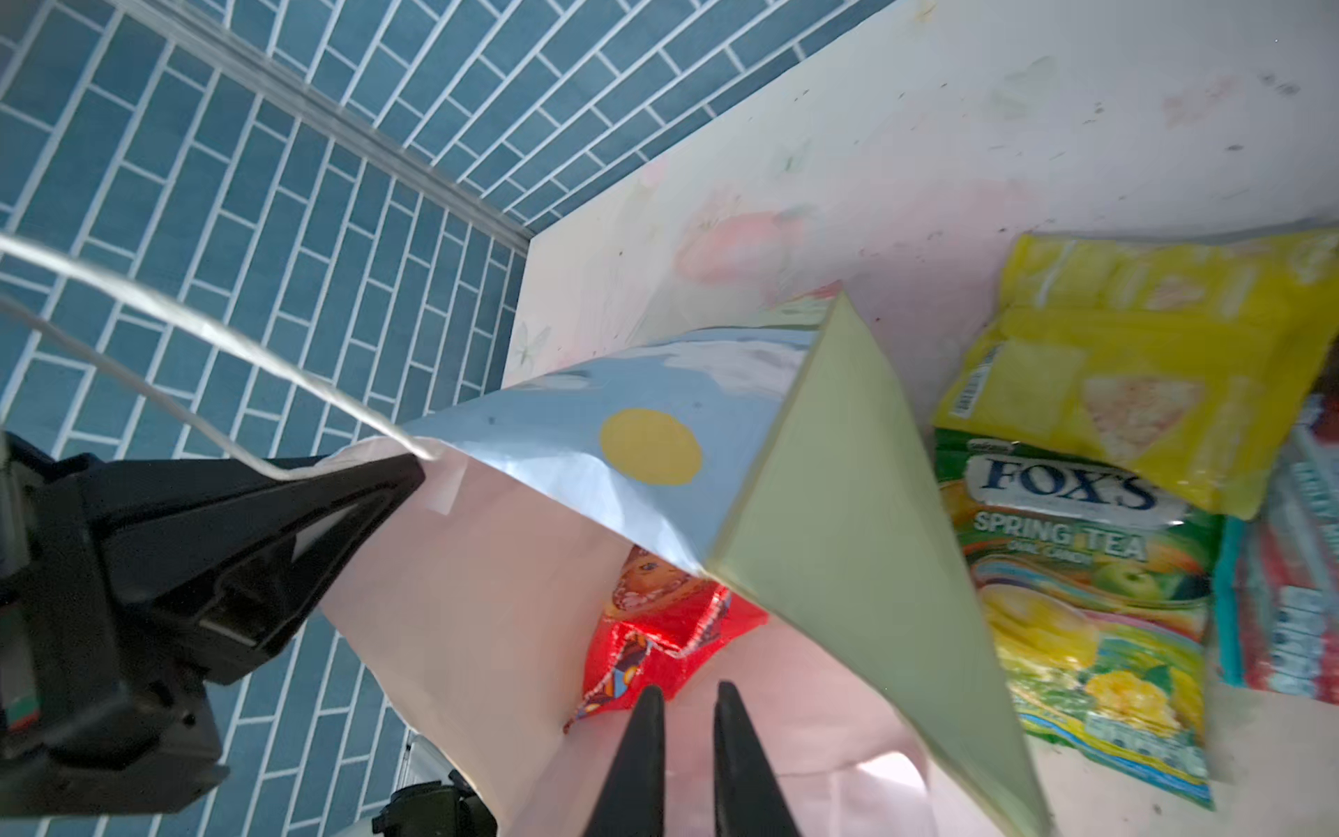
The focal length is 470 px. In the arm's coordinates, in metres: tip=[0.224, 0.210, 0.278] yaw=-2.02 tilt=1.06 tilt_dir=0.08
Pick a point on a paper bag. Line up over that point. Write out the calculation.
Paper bag: pixel (732, 448)
Going straight down, the gripper lands at: (981, 663)
Offset right in the image ≈ -0.004 m
Offset up in the image ≈ 0.061 m
Image right, in the arm's axes = (cos(yaw), sin(yaw)) = (cos(-2.02), sin(-2.02)) = (-0.434, -0.901)
Image up, in the arm's axes = (-sin(yaw), cos(yaw)) = (0.901, -0.434)
Move = offset right · image right + offset up · image up = -0.004 · (-0.434, -0.901) + 0.061 · (0.901, -0.434) = (0.057, -0.023) m
Goal = tip + move = (0.224, 0.210) + (0.057, -0.023) = (0.281, 0.187) m
Length of the move = √(0.057² + (-0.023)²) = 0.061 m
Lined up to begin with (within 0.02 m)? 0.061 ≥ 0.02, so no
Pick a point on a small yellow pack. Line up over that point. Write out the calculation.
Small yellow pack: pixel (1146, 358)
Going straight down, the gripper lands at: (981, 663)
Offset right in the image ≈ 0.111 m
Offset up in the image ≈ 0.130 m
Image right, in the arm's axes = (cos(yaw), sin(yaw)) = (cos(-2.02), sin(-2.02)) = (-0.434, -0.901)
Image up, in the arm's axes = (-sin(yaw), cos(yaw)) = (0.901, -0.434)
Move = offset right · image right + offset up · image up = 0.111 · (-0.434, -0.901) + 0.130 · (0.901, -0.434) = (0.069, -0.156) m
Goal = tip + move = (0.224, 0.210) + (0.069, -0.156) = (0.293, 0.054) m
Length of the move = √(0.069² + (-0.156)²) = 0.171 m
Lined up to begin with (within 0.02 m)? 0.171 ≥ 0.02, so no
